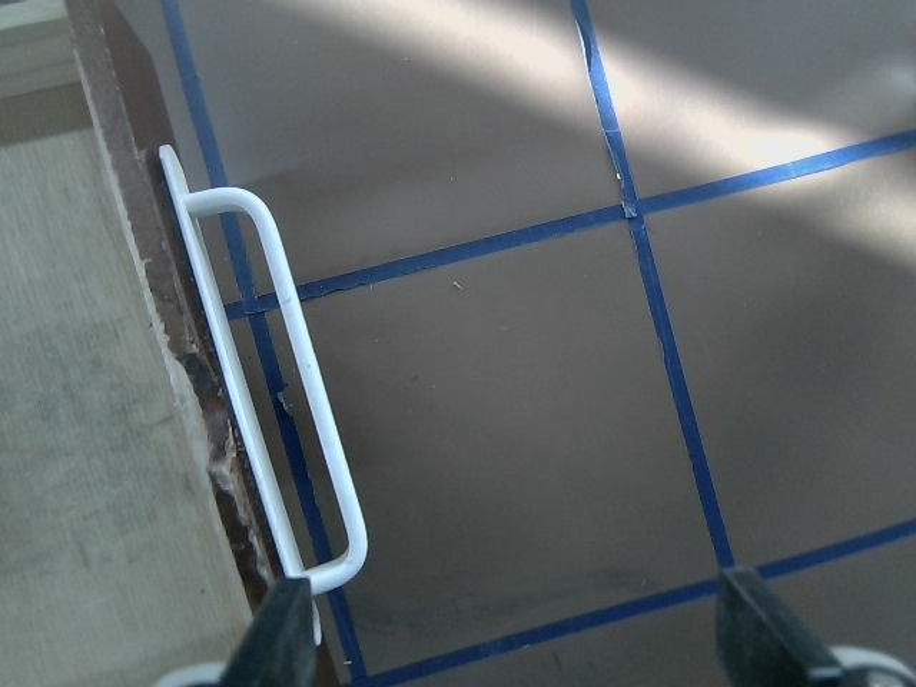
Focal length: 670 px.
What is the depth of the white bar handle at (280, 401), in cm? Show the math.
True size ≈ 16.1 cm
Edges: (217, 188), (335, 588)
Size in pixels = √((335 - 217)² + (588 - 188)²) = 417 px
Depth = focal length × true size / size in pixels = 670 × 16.1 / 417 = 25.9 cm
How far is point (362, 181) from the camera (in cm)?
39.7
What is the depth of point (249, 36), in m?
0.393
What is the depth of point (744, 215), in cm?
40.5
